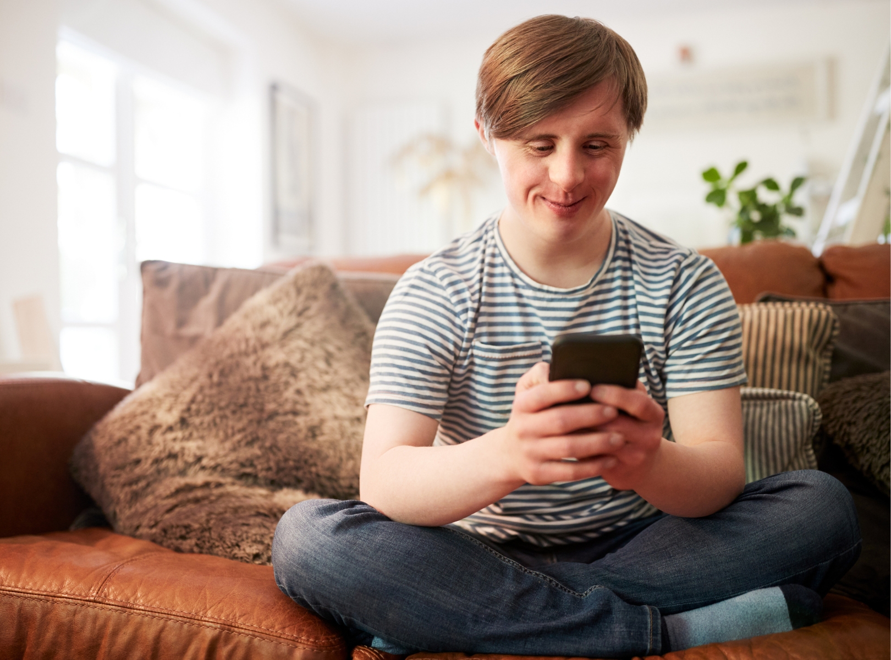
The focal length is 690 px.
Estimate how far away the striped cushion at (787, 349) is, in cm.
125.5
